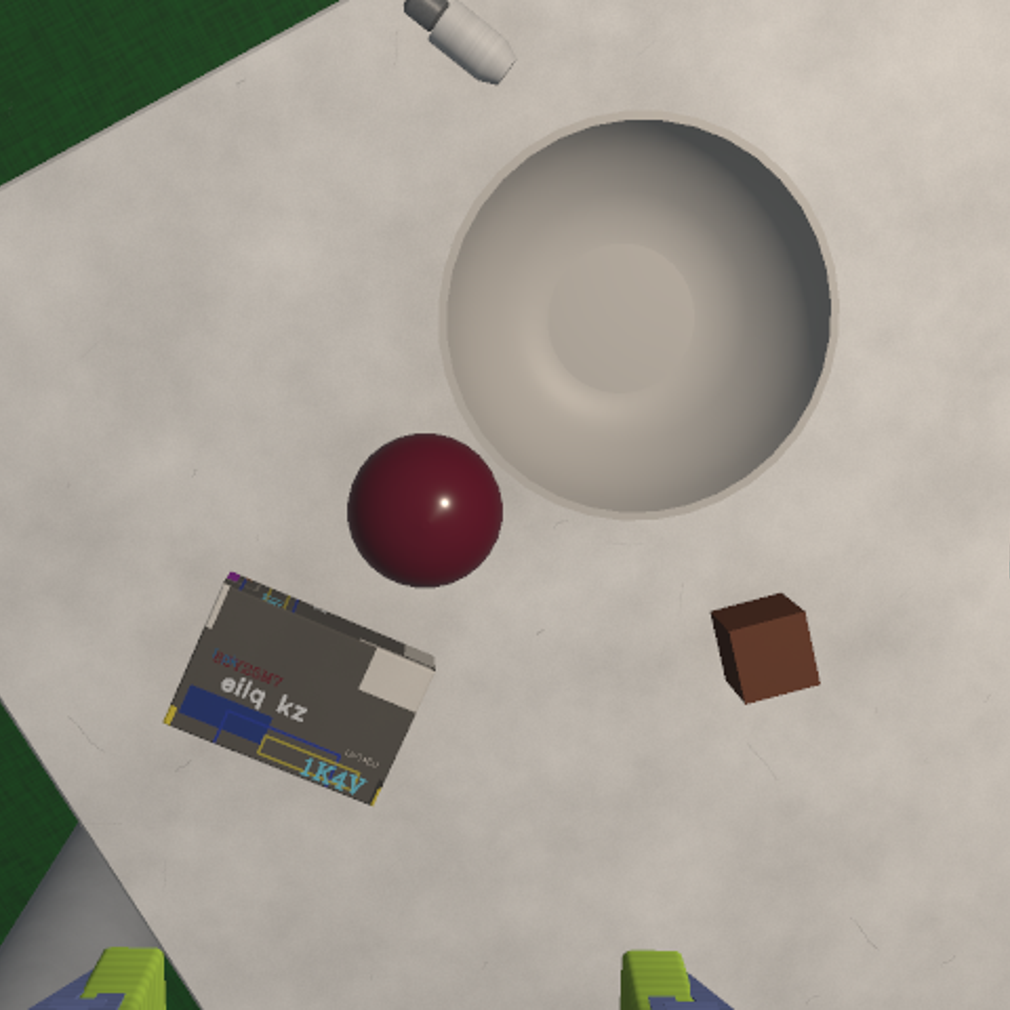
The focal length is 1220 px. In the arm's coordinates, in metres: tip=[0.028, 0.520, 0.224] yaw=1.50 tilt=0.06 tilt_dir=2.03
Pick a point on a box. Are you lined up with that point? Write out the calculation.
Box: pixel (299, 689)
Going straight down, the gripper lands at: (403, 566)
Error right in the picture ≈ -0.039 m
Error up in the picture ≈ -0.054 m
Picture right, in the arm's axes = (cos(yaw), sin(yaw)) = (cos(1.50), sin(1.50)) = (0.071, 0.997)
Picture up, in the arm's axes = (-sin(yaw), cos(yaw)) = (-0.997, 0.071)
Move = error right · picture right + error up · picture up = -0.039 · (0.071, 0.997) + (-0.054) · (-0.997, 0.071) = (0.051, -0.043) m
New position = tip + move = (0.028, 0.520) + (0.051, -0.043) = (0.079, 0.477) m
Distance to move = √(0.051² + (-0.043)²) = 0.067 m
Lined up (within 0.02 m)? 0.067 ≥ 0.02, so no
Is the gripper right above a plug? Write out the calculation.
Plug: pixel (463, 38)
Going straight down, the gripper lands at: (403, 566)
Error right in the picture ≈ 0.020 m
Error up in the picture ≈ 0.183 m
Picture right, in the arm's axes = (cos(yaw), sin(yaw)) = (cos(1.50), sin(1.50)) = (0.071, 0.997)
Picture up, in the arm's axes = (-sin(yaw), cos(yaw)) = (-0.997, 0.071)
Move = error right · picture right + error up · picture up = 0.020 · (0.071, 0.997) + 0.183 · (-0.997, 0.071) = (-0.181, 0.033) m
New position = tip + move = (0.028, 0.520) + (-0.181, 0.033) = (-0.153, 0.553) m
Distance to move = √((-0.181)² + 0.033²) = 0.184 m
Lined up (within 0.02 m)? 0.184 ≥ 0.02, so no
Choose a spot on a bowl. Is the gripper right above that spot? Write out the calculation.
Bowl: pixel (638, 314)
Going straight down, the gripper lands at: (403, 566)
Error right in the picture ≈ 0.088 m
Error up in the picture ≈ 0.087 m
Picture right, in the arm's axes = (cos(yaw), sin(yaw)) = (cos(1.50), sin(1.50)) = (0.071, 0.997)
Picture up, in the arm's axes = (-sin(yaw), cos(yaw)) = (-0.997, 0.071)
Move = error right · picture right + error up · picture up = 0.088 · (0.071, 0.997) + 0.087 · (-0.997, 0.071) = (-0.080, 0.094) m
New position = tip + move = (0.028, 0.520) + (-0.080, 0.094) = (-0.052, 0.614) m
Distance to move = √((-0.080)² + 0.094²) = 0.123 m
Lined up (within 0.02 m)? 0.123 ≥ 0.02, so no
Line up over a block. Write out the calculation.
Block: pixel (764, 649)
Going straight down, the gripper lands at: (403, 566)
Error right in the picture ≈ 0.137 m
Error up in the picture ≈ -0.036 m
Picture right, in the arm's axes = (cos(yaw), sin(yaw)) = (cos(1.50), sin(1.50)) = (0.071, 0.997)
Picture up, in the arm's axes = (-sin(yaw), cos(yaw)) = (-0.997, 0.071)
Move = error right · picture right + error up · picture up = 0.137 · (0.071, 0.997) + (-0.036) · (-0.997, 0.071) = (0.046, 0.134) m
New position = tip + move = (0.028, 0.520) + (0.046, 0.134) = (0.074, 0.654) m
Distance to move = √(0.046² + 0.134²) = 0.142 m
Already lined up (within 0.02 m)? 0.142 ≥ 0.02, so no
